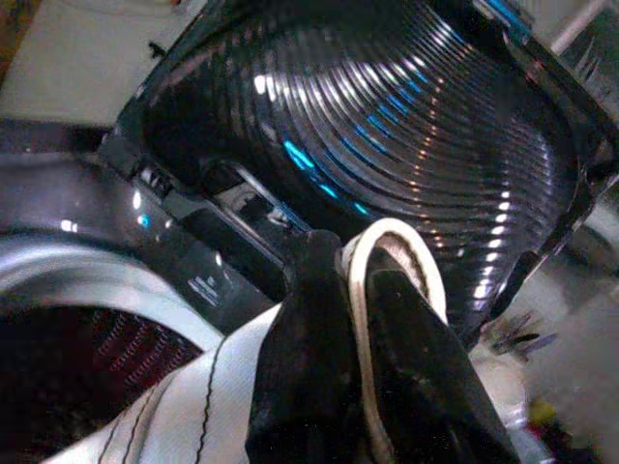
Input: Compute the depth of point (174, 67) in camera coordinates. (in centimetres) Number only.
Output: 40.3
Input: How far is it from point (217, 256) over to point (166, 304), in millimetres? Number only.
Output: 102
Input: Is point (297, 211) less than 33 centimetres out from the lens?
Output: no
